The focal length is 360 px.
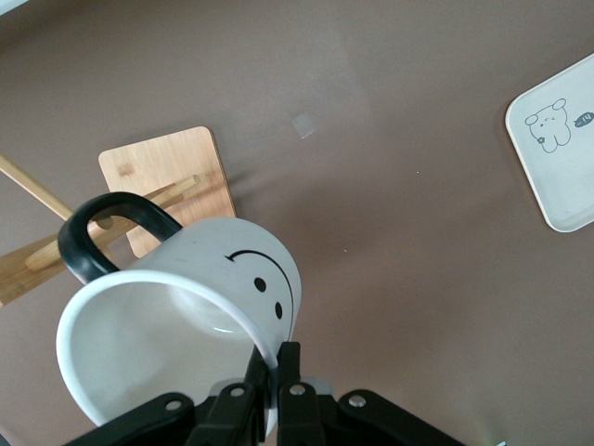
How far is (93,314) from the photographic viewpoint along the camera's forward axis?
158mm

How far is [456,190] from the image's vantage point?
520mm

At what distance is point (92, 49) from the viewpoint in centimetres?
46.6

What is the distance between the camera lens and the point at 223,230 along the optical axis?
0.173m

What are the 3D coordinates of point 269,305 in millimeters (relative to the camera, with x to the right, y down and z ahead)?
(-13, 33, 151)

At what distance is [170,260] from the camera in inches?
5.44

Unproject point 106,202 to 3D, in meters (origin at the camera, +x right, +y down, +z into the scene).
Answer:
(-0.090, -0.012, 0.167)

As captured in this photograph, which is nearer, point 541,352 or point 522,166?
point 522,166

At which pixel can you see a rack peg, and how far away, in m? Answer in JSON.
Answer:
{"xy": [178, 190], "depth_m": 0.483}

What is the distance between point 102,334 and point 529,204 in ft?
1.861

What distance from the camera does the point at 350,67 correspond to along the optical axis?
477mm

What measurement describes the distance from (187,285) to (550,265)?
1.973 ft

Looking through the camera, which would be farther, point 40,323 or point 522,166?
point 40,323

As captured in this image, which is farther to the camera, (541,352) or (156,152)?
(541,352)

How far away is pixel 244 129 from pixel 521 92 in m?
0.383

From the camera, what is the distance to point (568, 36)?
1.550 ft

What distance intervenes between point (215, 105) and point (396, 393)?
53.6 cm

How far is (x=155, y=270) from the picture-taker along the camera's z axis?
130mm
